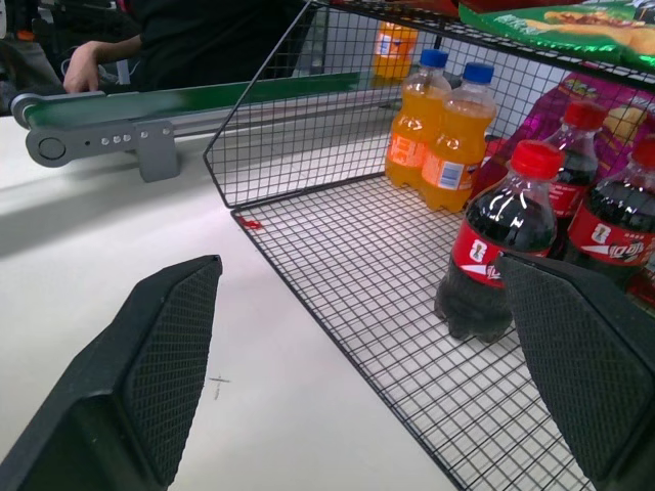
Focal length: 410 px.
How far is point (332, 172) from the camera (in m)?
0.52
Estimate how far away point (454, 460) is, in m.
0.24
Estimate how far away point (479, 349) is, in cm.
31.2
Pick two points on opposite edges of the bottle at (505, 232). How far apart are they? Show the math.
Actual size ≈ 15.3 cm
Edges: (452, 335), (551, 146)
Size in the image = √((551 − 452)² + (335 − 146)²) = 213 px
